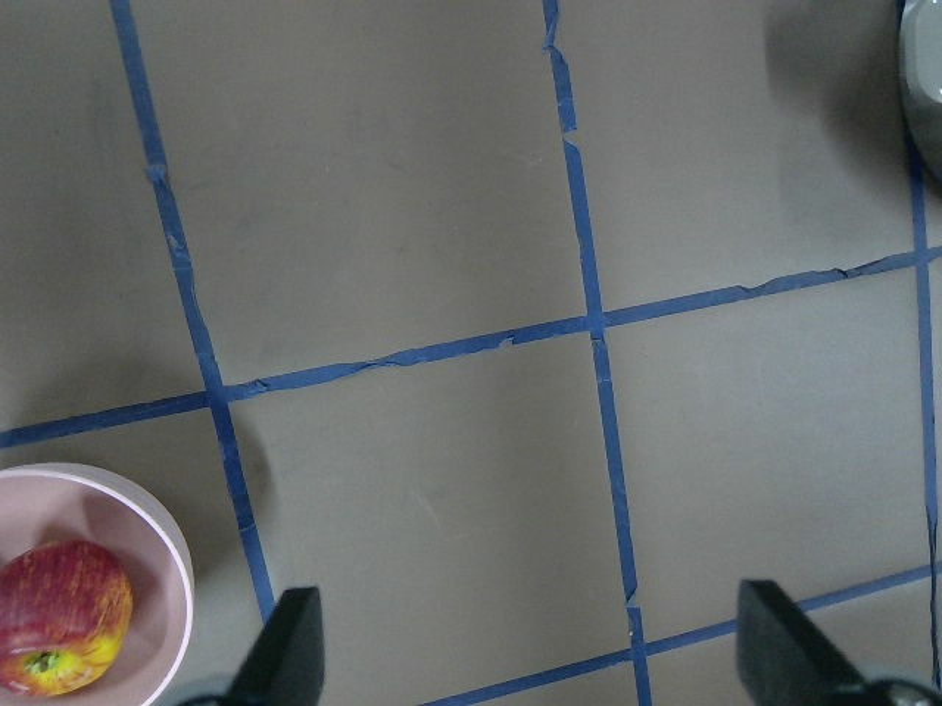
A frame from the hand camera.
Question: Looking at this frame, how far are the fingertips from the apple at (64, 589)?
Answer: 29.7 centimeters.

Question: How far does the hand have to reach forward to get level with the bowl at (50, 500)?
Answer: 22.5 centimeters.

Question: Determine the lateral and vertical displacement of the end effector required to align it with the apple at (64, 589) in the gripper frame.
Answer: Left by 22.2 centimeters and down by 7.9 centimeters.

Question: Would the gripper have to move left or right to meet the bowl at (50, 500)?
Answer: Left.

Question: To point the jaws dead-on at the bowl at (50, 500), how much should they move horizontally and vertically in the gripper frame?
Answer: Left by 25.5 centimeters and down by 4.7 centimeters.

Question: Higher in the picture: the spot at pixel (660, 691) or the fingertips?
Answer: The fingertips.

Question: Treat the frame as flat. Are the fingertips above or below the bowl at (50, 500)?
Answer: Below.

